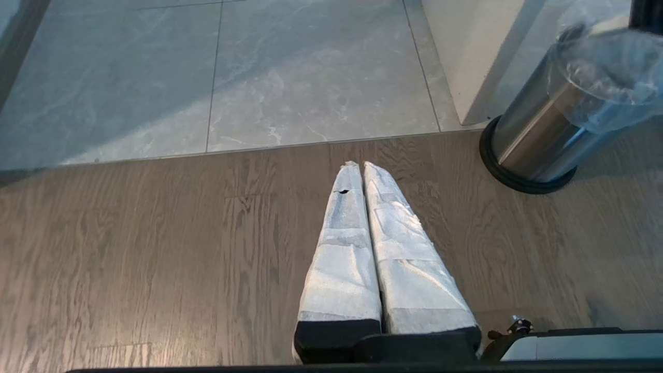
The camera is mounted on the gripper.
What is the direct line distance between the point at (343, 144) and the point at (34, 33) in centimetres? 108.4
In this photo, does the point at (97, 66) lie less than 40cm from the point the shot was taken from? No.
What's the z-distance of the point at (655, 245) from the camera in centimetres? 73.0
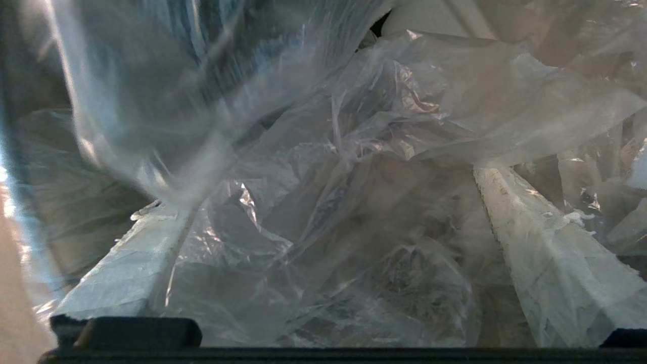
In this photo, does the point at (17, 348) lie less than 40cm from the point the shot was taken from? No.
